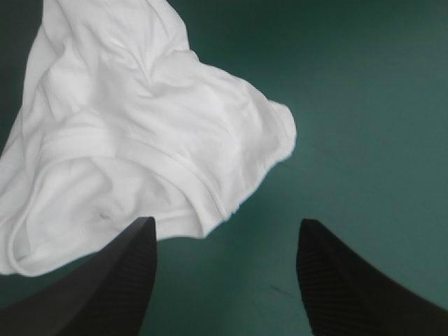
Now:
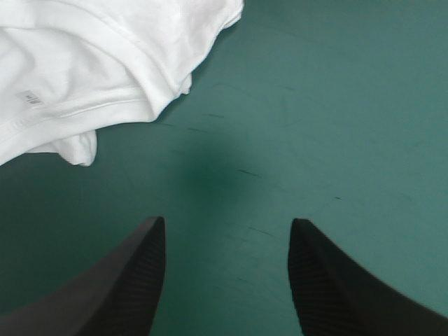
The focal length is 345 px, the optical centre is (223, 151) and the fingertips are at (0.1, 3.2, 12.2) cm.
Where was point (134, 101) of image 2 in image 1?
[187, 220]
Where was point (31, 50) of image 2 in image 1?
[109, 175]
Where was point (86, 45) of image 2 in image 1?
[155, 177]
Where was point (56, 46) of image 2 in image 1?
[130, 173]
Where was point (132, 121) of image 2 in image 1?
[183, 235]
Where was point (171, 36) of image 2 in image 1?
[228, 168]
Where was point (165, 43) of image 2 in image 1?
[221, 175]
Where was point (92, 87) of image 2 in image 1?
[155, 209]
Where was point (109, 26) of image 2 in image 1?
[176, 160]
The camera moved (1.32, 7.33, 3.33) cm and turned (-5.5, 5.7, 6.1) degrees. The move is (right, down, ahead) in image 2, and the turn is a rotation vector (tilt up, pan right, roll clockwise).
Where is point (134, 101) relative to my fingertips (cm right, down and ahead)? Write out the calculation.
In image 1: (187, 220)
Lens distortion: small
With the camera's turn undone = (187, 220) rotated by (5.5, -5.7, -6.1) degrees = (159, 192)
Parallax in y = 192 − 101 = 91 px
Pixels from centre = 192 − 151 = 41 px
Depth = (focal length × move down − pixels from centre × move ahead) ÷ parallax = (345 × 7.33 − 41 × 3.33) ÷ 91 = (2528.85 − 136.53) ÷ 91 = 2392.32 ÷ 91 = 26.3 cm
Right of the camera = (x − centre x) × depth ÷ focal length = (134 − 223) × 26.3 ÷ 345 = -6.8 cm
Down from the camera = (y − centre y) × depth ÷ focal length = (101 − 151) × 26.3 ÷ 345 = -3.8 cm
From the fingertips = (right, down, depth) − fingertips = (-6.8, -3.8, 26.3) − (0.1, 3.2, 12.2) = (-6.9, -7.0, 14.1) cm
Between the fingers? no
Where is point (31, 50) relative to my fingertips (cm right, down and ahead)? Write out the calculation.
In image 1: (109, 175)
Lens distortion: small
With the camera's turn undone = (109, 175) rotated by (5.5, -5.7, -6.1) degrees = (72, 156)
Parallax in y = 156 − 50 = 106 px
Pixels from centre = 156 − 151 = 5 px
Depth = (focal length × move down − pixels from centre × move ahead) ÷ parallax = (345 × 7.33 − 5 × 3.33) ÷ 106 = (2528.85 − 16.65) ÷ 106 = 2512.2 ÷ 106 = 23.7 cm
Right of the camera ≈ -13.0 cm
Down from the camera ≈ -6.9 cm
From the fingertips = (right, down, depth) − fingertips = (-13.0, -6.9, 23.7) − (0.1, 3.2, 12.2) = (-13.1, -10.1, 11.5) cm
Between the fingers? no
